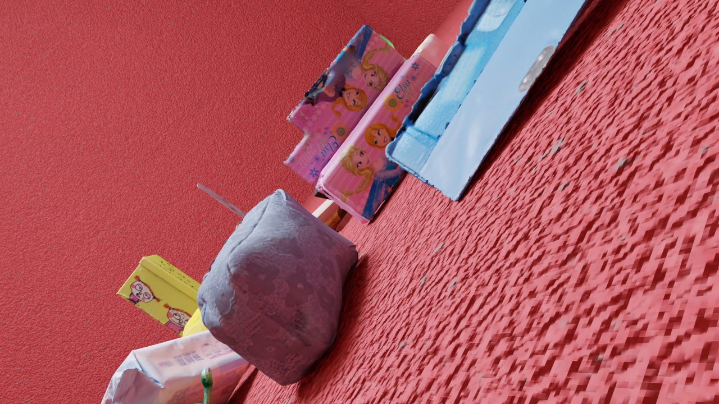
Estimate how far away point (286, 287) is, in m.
0.40
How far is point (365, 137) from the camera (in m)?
0.63
